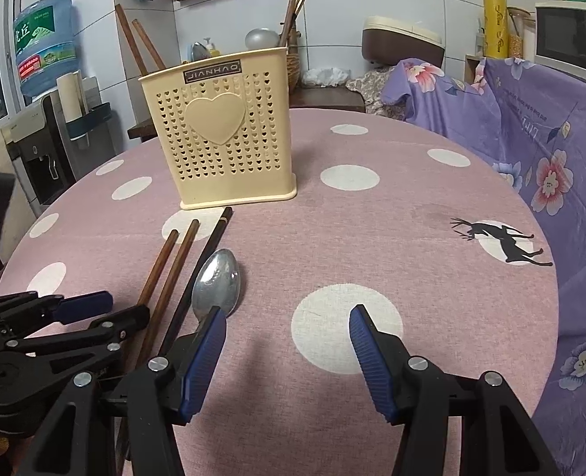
If I drew a straight line from the spot at (392, 341) to the spot at (199, 148), how long would it be in inches? Round it. Return JSON.
Answer:
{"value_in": 9}
From this vantage point, how far off is the spot at (199, 148) in inches? Round it. Return JSON.
Answer:
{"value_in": 10}
What's the camera's distance to the spot at (506, 189) in inches? Round it. Return JSON.
Answer:
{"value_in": 11}
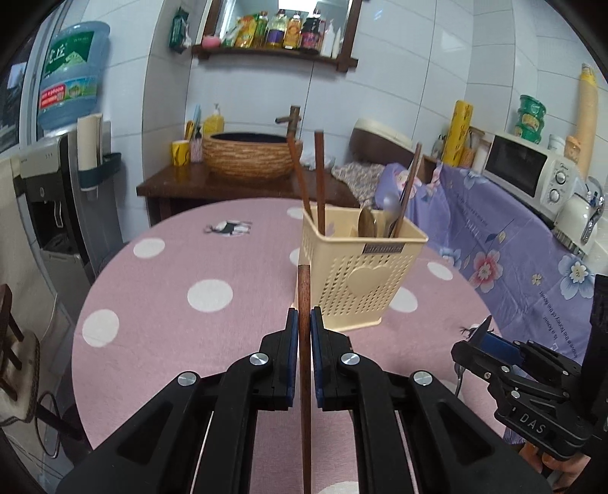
If I drew a straight line from the spot at (247, 290) to the spot at (395, 334), how long would it be in inches? Round it. Return JSON.
Answer:
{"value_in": 9}
From this vantage point, how far off is the spot at (252, 144) in inches? Round it. Return JSON.
Answer:
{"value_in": 26}
What's the camera's distance to the spot at (437, 147) in inches? Round it. Return JSON.
Answer:
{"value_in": 41}
